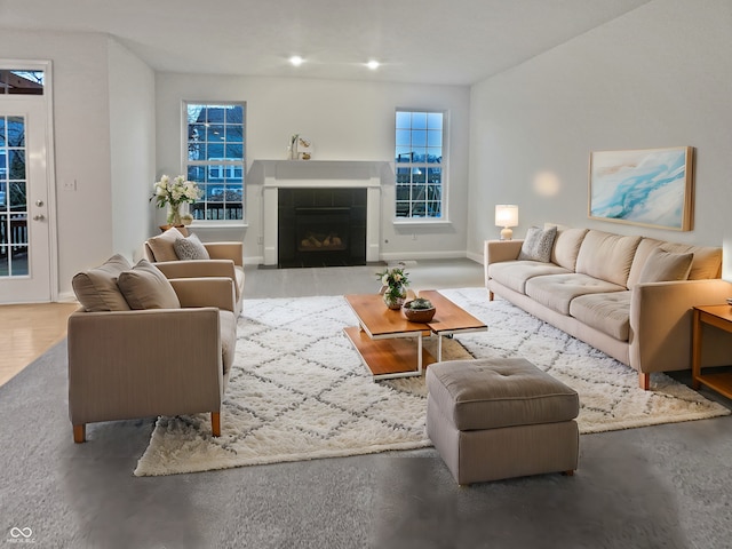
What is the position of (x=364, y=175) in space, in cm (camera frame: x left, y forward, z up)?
(3, 898, 149)

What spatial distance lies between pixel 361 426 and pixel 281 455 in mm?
503

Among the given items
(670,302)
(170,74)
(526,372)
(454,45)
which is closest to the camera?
(526,372)

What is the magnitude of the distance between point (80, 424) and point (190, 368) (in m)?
0.60

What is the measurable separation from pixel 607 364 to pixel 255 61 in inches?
219

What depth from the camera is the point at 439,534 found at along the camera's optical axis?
2.20m

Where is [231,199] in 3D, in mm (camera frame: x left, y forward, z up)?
(2001, 8867, 1115)

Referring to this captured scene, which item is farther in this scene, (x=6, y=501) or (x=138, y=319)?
(x=138, y=319)

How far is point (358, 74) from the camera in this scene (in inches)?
328

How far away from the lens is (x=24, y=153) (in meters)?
5.92

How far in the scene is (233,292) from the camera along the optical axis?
4.19m

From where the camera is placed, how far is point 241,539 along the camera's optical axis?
2156mm

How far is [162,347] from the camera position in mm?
2840

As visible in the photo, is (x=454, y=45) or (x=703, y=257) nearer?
(x=703, y=257)

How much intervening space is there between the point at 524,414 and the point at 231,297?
228 cm

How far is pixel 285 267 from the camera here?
865 centimetres

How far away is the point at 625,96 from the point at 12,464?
5365 millimetres

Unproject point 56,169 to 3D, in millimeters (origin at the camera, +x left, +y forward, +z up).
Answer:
(3107, 5980, 1051)

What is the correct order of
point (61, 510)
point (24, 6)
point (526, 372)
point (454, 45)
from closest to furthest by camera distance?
point (61, 510) → point (526, 372) → point (24, 6) → point (454, 45)

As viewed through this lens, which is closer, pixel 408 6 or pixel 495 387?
pixel 495 387

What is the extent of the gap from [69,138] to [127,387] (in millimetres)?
4084

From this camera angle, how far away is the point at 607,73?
18.3 ft

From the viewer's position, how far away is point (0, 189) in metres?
5.92
